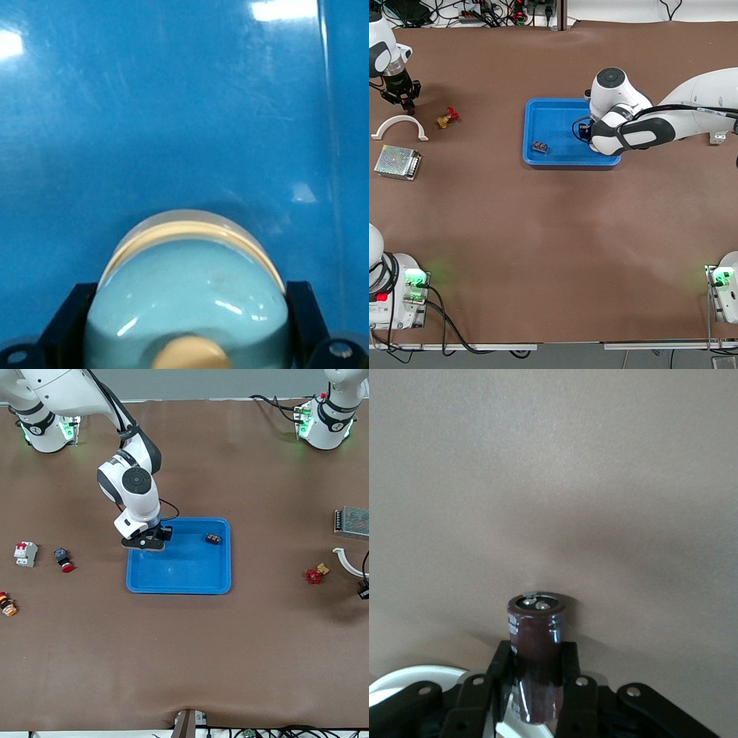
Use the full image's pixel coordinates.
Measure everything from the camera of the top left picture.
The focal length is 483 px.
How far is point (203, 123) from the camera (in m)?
0.17
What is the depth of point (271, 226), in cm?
17.3
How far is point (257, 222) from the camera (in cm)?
17.2
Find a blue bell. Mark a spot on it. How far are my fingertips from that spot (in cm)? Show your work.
Where the fingertips would meet: pixel (191, 302), depth: about 16.4 cm
Blue bell: pixel (185, 323), depth: about 11.8 cm
Ahead = object depth - fingertip depth = 11.8 - 16.4 = -4.6 cm
Right of the fingertips: about 0.2 cm
Down from the fingertips: about -1.1 cm
Total distance = sqrt(ahead^2 + right^2 + down^2) = sqrt((-4.6)^2 + 0.2^2 + (-1.1)^2) = 4.7 cm
